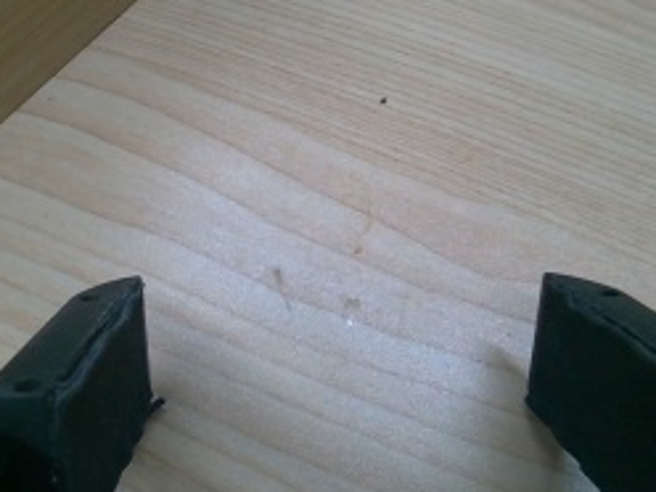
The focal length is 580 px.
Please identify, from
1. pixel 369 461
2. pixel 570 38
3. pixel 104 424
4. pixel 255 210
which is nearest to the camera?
pixel 104 424

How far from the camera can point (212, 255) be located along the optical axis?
0.387 ft

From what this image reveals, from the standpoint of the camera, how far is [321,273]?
11.7 centimetres

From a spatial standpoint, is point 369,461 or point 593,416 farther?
point 369,461

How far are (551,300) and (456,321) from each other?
1.16 inches

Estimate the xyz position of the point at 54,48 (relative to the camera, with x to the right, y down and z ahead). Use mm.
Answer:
(-68, -49, 140)

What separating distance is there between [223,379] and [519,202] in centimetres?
7.4

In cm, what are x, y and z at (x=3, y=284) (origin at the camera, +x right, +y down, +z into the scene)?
(-6.5, 0.8, 11.1)

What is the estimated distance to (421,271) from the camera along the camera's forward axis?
0.119m

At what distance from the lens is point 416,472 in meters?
0.097

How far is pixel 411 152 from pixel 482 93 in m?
0.027

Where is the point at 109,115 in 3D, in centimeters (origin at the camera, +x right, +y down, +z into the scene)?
(-5.3, -3.2, 13.7)

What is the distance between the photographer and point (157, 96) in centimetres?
14.2

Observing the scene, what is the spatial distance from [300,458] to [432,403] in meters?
0.026

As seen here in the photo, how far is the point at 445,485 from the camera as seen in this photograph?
9.6cm

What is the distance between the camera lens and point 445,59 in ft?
0.503

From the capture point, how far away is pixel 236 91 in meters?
0.144

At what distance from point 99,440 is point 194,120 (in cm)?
9.0

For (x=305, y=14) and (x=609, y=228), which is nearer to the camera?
(x=609, y=228)

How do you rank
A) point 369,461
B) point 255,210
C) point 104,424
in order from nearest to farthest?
1. point 104,424
2. point 369,461
3. point 255,210

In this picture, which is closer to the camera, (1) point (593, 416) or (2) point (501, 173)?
(1) point (593, 416)

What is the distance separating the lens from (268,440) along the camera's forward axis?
0.323 feet

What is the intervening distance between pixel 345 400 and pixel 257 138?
6.5cm
